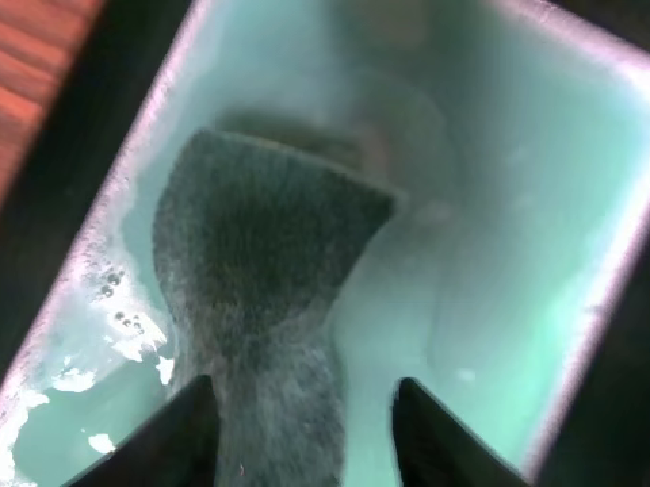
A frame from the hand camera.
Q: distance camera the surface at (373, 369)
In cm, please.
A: 15
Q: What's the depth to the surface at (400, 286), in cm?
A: 15
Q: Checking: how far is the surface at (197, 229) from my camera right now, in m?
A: 0.11
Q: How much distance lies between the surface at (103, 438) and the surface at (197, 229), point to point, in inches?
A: 3
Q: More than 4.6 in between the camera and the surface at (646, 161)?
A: Yes
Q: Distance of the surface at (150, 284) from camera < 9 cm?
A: No
